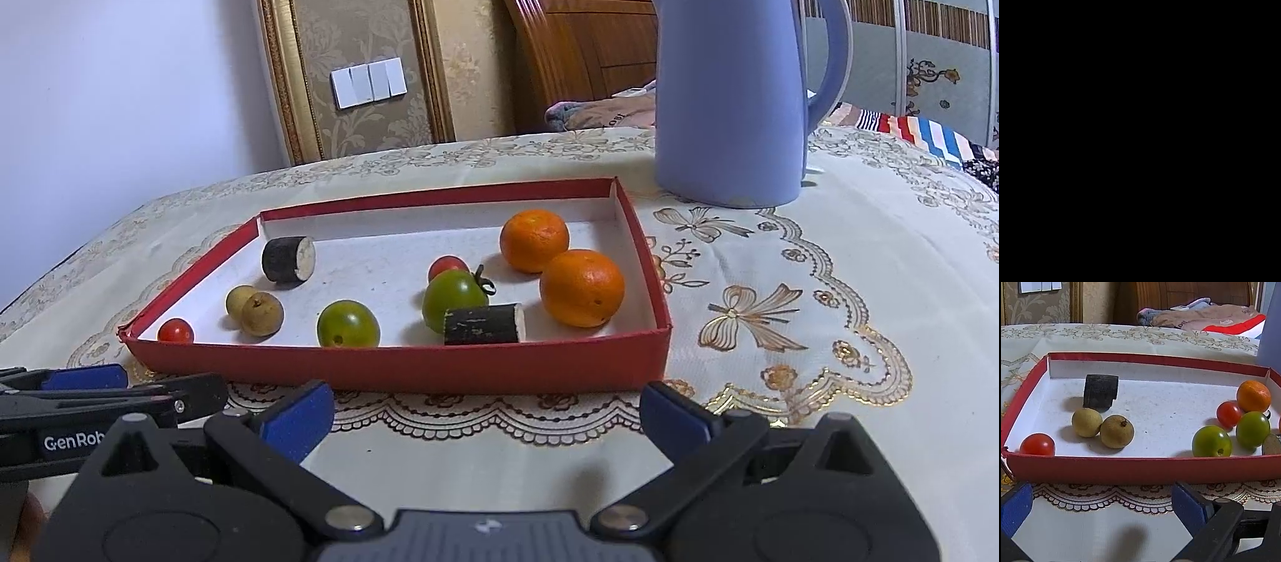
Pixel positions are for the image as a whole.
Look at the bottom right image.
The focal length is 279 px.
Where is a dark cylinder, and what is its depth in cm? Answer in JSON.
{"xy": [1101, 391], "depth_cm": 27.3}
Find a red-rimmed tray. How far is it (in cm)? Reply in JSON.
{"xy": [1179, 468], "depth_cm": 18.3}
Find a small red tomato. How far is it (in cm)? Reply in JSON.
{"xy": [1228, 413], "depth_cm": 25.7}
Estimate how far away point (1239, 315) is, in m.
1.479
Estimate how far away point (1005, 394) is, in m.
0.301
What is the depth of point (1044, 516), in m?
0.174
